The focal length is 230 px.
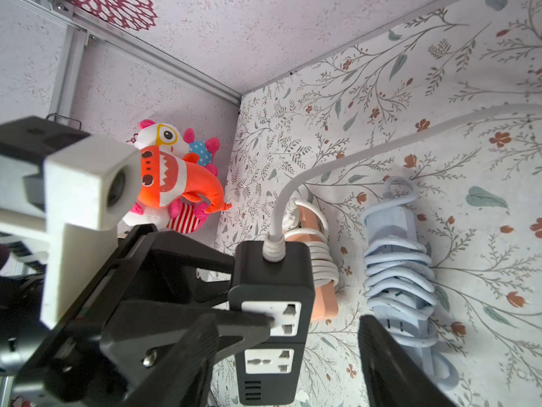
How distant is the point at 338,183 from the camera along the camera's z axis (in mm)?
348

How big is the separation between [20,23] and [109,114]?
190 mm

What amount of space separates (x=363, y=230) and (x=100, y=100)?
0.635 metres

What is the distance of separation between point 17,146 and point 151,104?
1.991 ft

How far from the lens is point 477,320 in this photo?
19.8cm

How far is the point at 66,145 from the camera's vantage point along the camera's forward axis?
10.0cm

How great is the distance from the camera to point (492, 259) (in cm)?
19.5

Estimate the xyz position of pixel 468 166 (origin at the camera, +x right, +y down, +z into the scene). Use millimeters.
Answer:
(203, -36, 218)

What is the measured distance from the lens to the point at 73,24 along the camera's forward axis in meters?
0.496

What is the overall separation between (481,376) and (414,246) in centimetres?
11.9

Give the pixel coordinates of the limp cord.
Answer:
(275, 218)

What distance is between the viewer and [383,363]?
72 millimetres

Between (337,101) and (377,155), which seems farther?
(337,101)

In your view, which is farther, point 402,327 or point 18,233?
point 402,327

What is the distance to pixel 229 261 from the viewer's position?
0.155 metres

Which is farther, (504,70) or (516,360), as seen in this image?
(504,70)

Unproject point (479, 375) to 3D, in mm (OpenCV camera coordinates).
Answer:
(187, 144, 193)

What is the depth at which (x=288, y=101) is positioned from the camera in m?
0.483
